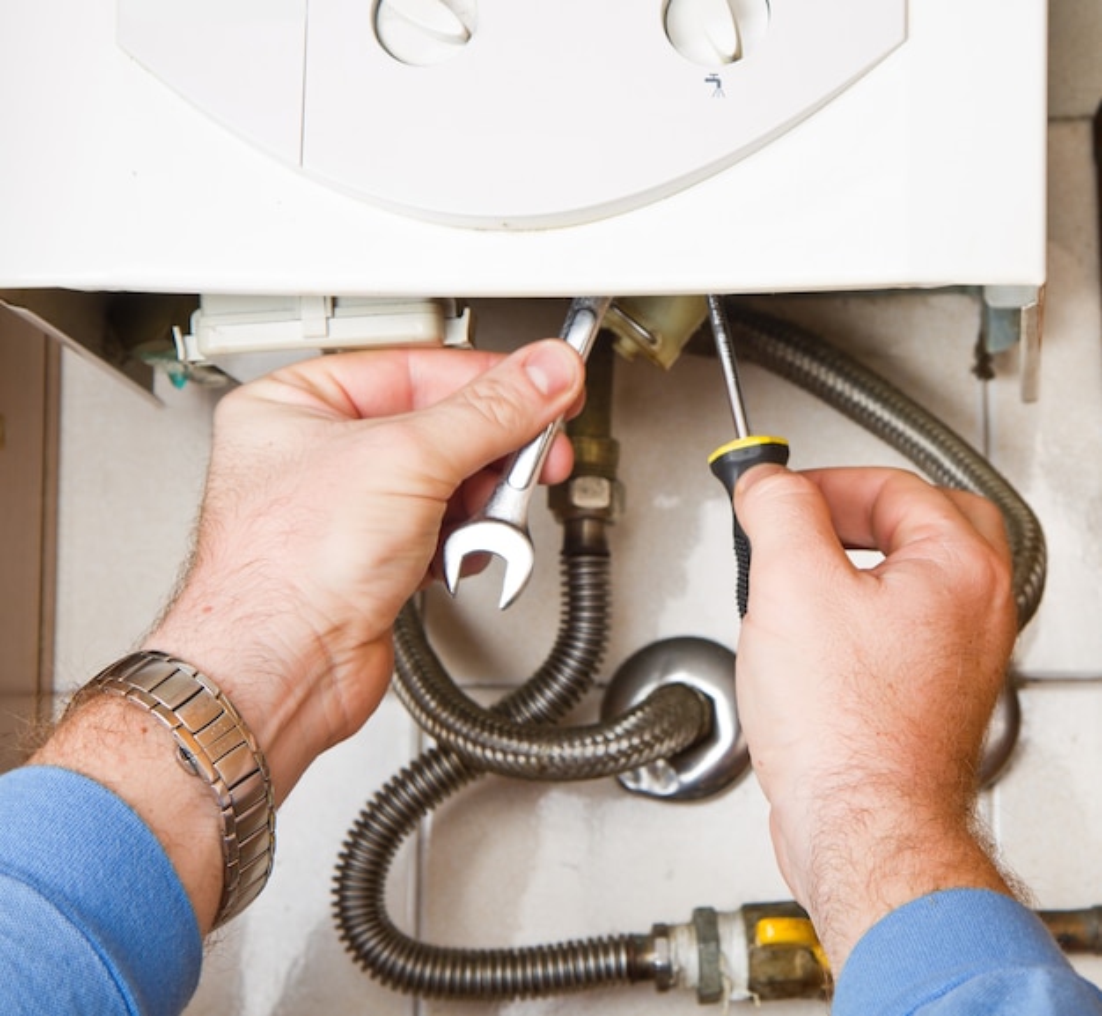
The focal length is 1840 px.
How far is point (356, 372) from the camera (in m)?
0.56
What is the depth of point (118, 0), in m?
0.53
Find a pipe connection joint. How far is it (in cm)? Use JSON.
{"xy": [740, 955], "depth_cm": 62.4}
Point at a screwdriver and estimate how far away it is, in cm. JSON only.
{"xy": [743, 439], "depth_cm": 52.2}
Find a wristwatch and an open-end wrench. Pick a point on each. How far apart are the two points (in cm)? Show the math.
Wristwatch: at (206, 761), depth ~ 49.3 cm
Open-end wrench: at (518, 479), depth ~ 53.5 cm
Offset in the image plane ~ 11.3 cm
Depth offset = 53.5 - 49.3 = 4.2 cm
Total distance = sqrt(offset in the image plane**2 + depth offset**2) = sqrt(11.3**2 + 4.2**2) = 12.1 cm
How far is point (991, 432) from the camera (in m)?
0.68
